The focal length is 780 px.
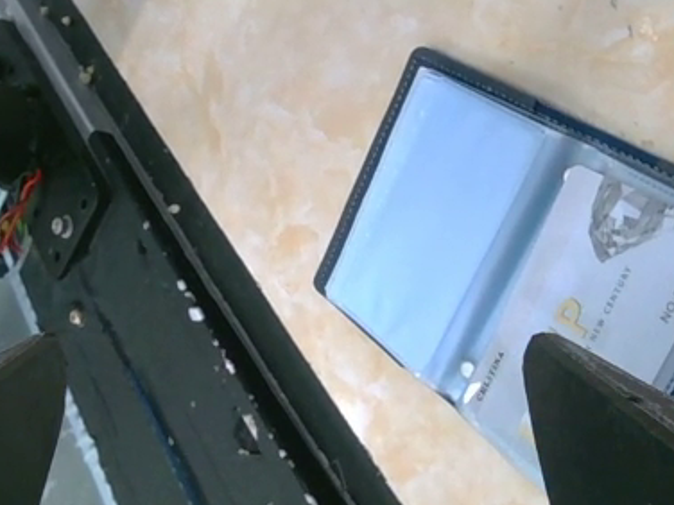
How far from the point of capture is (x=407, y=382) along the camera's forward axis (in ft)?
0.943

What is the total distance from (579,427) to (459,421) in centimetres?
15.3

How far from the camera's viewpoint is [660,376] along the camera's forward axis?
0.684ft

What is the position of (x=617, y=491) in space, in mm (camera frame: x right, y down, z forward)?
(39, 33, 108)

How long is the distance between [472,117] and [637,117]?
5.3 centimetres

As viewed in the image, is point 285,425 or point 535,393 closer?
point 535,393

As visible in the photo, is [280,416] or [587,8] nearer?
[587,8]

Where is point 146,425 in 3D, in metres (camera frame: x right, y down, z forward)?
(-0.097, 0.087, 0.389)

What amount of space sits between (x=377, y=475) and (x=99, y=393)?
188mm

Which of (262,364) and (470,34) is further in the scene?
(262,364)

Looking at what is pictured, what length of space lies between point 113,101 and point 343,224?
0.211 m

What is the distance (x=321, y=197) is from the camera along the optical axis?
1.055 feet

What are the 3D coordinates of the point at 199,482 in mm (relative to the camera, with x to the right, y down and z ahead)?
(-65, 108, 363)

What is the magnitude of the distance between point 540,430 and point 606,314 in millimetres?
92

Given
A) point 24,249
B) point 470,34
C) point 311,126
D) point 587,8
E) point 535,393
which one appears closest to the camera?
point 535,393

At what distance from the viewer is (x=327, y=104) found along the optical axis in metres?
0.322

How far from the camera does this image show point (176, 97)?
0.396m

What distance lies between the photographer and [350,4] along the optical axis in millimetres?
315

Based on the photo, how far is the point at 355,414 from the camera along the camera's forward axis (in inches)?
11.92

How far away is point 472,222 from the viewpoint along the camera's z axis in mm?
261

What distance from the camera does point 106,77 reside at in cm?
45.5

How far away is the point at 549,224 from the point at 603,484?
0.138 metres

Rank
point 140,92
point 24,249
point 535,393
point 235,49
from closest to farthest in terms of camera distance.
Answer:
point 535,393 → point 235,49 → point 140,92 → point 24,249
